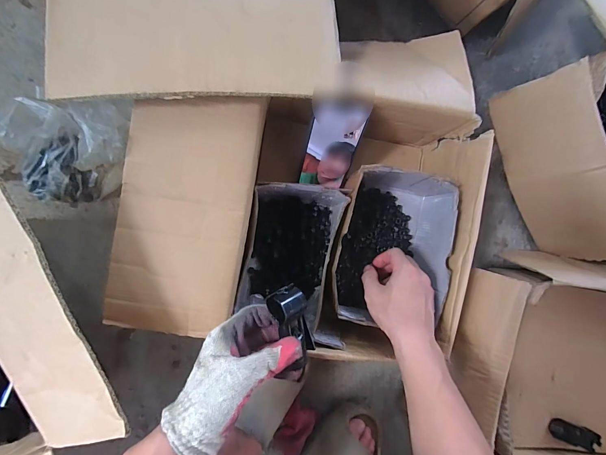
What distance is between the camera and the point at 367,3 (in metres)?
0.53

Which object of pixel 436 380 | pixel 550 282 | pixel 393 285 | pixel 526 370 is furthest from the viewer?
pixel 526 370

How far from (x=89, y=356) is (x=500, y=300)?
0.49 m

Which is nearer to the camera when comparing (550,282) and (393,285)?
(393,285)

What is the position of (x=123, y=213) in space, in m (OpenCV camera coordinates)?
(-0.197, -0.015, 0.343)

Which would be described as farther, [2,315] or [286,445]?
[286,445]

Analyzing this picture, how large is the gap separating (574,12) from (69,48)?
81.3 cm

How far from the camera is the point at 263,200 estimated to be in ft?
1.59

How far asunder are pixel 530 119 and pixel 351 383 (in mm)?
519

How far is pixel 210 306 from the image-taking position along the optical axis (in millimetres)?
353

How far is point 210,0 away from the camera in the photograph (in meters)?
0.33

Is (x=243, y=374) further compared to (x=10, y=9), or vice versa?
(x=10, y=9)

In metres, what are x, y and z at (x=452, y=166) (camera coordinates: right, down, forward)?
(0.222, -0.091, 0.476)

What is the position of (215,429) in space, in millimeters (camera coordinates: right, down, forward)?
(-76, 175, 273)

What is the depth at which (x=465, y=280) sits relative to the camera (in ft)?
1.36

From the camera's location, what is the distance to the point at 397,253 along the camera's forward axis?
17.20 inches

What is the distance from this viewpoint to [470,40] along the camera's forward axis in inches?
22.09

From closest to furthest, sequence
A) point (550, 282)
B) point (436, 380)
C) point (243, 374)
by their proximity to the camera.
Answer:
point (243, 374) < point (436, 380) < point (550, 282)

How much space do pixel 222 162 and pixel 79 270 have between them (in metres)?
0.30

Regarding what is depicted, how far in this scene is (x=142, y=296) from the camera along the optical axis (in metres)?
0.35

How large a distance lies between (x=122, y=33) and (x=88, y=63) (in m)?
0.05

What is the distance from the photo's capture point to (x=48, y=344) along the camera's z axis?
28.4cm

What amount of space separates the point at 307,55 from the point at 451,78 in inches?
8.19
